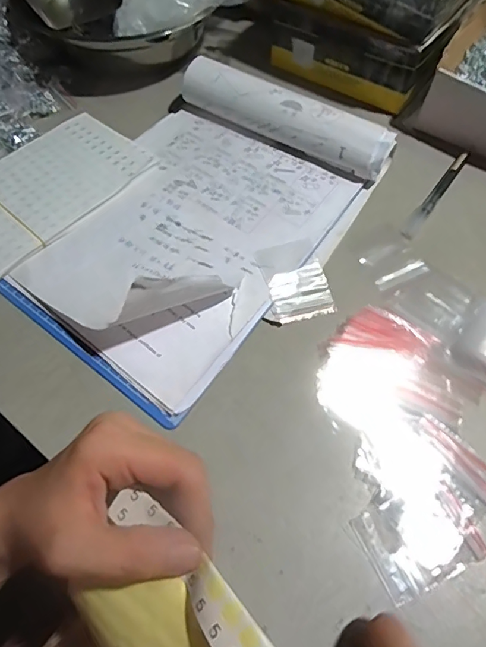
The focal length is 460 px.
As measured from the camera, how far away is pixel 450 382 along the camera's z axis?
35.1 centimetres

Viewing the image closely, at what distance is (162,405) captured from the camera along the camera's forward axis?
33.3 cm

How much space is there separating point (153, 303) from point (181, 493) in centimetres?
12.3

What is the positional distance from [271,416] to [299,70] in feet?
1.360

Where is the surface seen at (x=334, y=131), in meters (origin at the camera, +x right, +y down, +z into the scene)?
(0.085, -0.180, 0.417)

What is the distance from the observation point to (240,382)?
34.7 cm

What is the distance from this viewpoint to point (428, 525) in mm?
312

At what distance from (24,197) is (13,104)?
0.142 meters

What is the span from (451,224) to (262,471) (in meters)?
0.280

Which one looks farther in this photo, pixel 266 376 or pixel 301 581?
pixel 266 376

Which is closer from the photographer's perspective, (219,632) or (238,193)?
(219,632)

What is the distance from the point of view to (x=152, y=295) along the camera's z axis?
0.985 ft

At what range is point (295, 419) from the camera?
0.337 meters

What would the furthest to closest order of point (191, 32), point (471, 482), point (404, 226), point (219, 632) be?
1. point (191, 32)
2. point (404, 226)
3. point (471, 482)
4. point (219, 632)

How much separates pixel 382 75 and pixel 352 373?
339 mm

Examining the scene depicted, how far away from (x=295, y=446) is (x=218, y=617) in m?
0.120

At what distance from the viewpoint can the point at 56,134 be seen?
0.460m

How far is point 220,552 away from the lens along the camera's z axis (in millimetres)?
300

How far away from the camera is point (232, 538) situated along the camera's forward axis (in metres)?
0.304

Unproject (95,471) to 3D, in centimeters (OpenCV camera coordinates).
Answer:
(-7.5, 7.3, 24.0)

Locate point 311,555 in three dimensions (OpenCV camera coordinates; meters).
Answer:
(0.040, 0.136, 0.298)

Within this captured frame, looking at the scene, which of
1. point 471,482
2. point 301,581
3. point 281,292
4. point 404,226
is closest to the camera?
point 301,581
